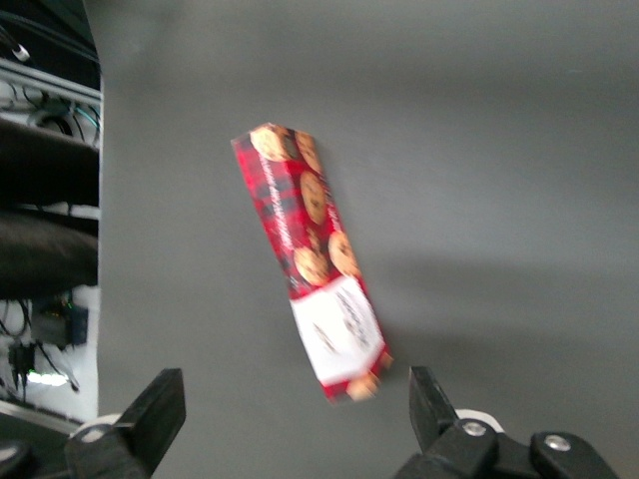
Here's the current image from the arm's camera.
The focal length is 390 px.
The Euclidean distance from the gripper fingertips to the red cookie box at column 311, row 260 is 0.182 metres.
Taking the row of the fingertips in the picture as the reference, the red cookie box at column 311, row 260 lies above it.
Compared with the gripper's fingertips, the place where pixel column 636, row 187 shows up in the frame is higher.
